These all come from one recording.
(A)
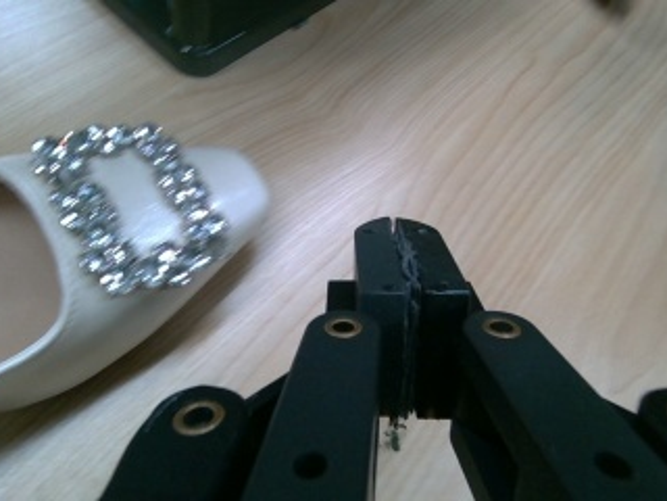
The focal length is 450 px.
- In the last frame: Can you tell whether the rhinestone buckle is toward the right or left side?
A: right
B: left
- B
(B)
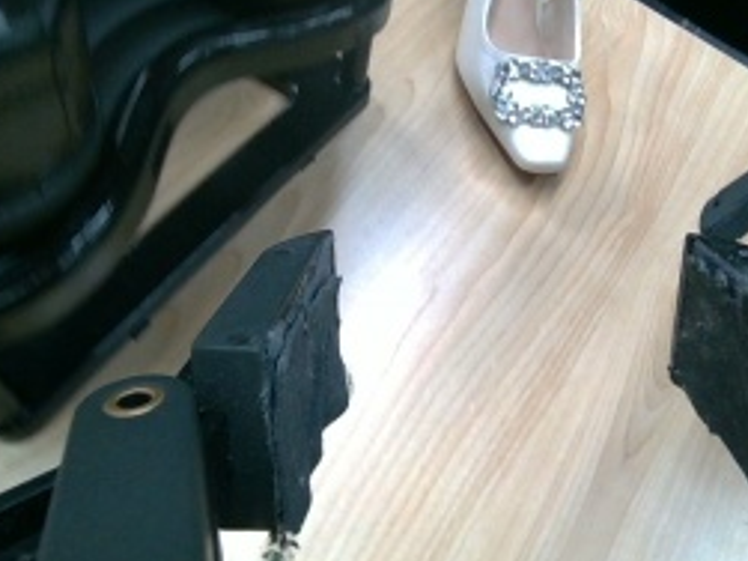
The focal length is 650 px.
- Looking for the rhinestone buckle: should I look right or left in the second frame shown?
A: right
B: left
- A
